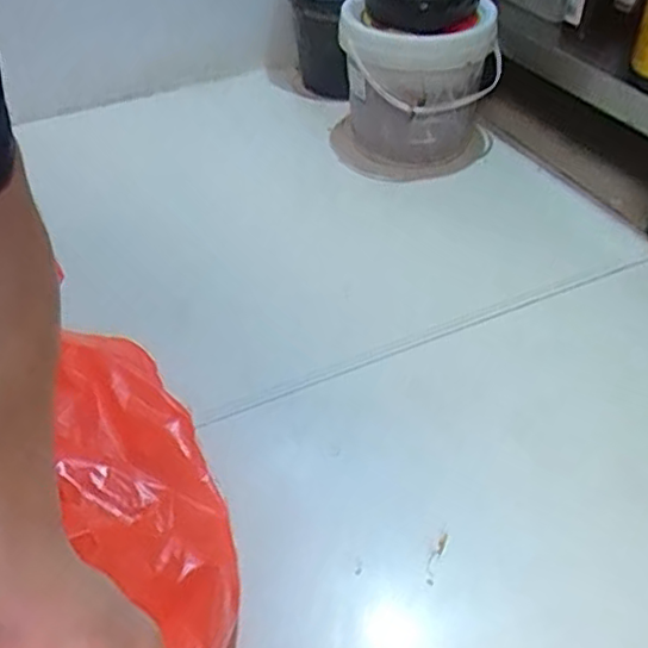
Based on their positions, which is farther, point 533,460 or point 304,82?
point 304,82

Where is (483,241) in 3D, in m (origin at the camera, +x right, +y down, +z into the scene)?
(0.250, -0.130, 1.119)

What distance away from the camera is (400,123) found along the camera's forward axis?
44.10 inches

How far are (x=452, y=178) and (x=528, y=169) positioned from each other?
11.9 centimetres

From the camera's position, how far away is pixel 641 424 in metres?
0.733

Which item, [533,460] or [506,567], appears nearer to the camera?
[506,567]

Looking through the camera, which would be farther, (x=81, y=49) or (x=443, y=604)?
(x=81, y=49)

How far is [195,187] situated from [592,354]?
87.3 centimetres

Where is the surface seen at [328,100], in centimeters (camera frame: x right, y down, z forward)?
(0.8, -40.5, 129.4)

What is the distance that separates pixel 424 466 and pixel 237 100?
918 mm

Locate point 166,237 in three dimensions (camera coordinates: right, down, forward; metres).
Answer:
(-0.315, -0.172, 1.426)

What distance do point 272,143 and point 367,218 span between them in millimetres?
256

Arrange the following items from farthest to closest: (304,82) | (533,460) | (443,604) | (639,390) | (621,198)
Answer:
(304,82) > (621,198) > (639,390) > (533,460) > (443,604)

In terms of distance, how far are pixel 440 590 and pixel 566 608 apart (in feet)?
0.348

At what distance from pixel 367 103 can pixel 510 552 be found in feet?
2.467

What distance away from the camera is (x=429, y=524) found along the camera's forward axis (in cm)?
67.3

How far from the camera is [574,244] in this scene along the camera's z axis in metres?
1.034

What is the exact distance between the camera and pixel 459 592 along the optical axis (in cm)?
62.6

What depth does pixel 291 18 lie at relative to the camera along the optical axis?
1312 millimetres

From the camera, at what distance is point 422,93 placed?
106.7 cm

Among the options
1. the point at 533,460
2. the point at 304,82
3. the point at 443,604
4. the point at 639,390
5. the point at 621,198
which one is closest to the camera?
the point at 443,604

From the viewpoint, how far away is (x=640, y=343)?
832mm

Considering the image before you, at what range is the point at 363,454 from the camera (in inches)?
29.48
